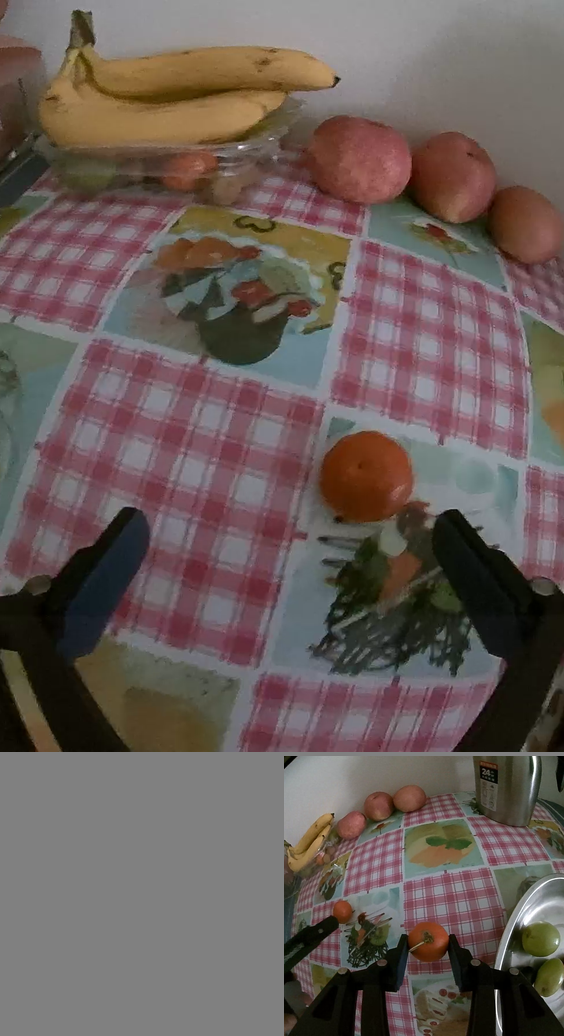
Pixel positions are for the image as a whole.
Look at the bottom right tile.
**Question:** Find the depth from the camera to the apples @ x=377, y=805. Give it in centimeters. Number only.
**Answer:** 23.4

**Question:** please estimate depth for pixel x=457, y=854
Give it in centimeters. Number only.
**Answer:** 17.9

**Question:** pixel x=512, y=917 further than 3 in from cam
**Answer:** Yes.

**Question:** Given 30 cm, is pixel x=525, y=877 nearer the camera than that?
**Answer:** Yes.

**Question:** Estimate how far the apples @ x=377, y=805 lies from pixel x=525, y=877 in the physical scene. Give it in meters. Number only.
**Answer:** 0.312

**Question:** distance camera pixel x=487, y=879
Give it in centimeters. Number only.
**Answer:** 15.5

